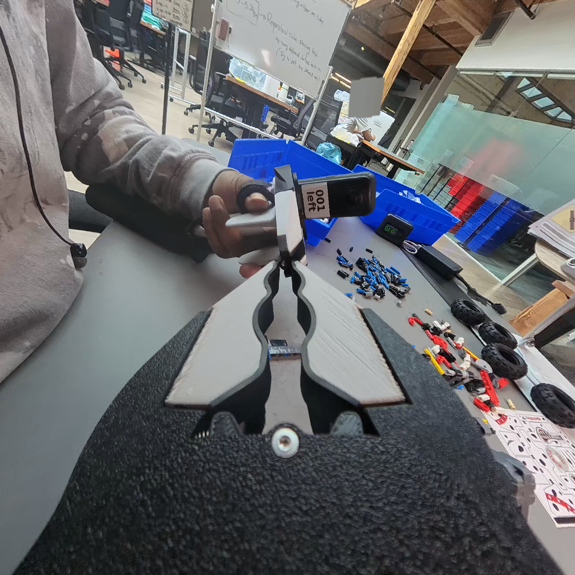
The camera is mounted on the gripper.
The distance from the camera to the sticker sheet at x=538, y=451 is 27.3 cm.
The distance from the camera to the grey table at x=130, y=311 is 21.4 cm.
The distance from the camera to pixel x=288, y=271 is 15.1 cm.
The distance from the camera to pixel x=540, y=511 is 21.9 cm.
The distance from the camera to pixel x=423, y=364 is 7.4 cm.
The distance from the camera to pixel x=140, y=83 is 391.6 cm.
From the camera's viewpoint, the farther of pixel x=570, y=346 and pixel x=65, y=216 is pixel x=570, y=346.
The distance from the camera to pixel x=216, y=82 is 275.1 cm.
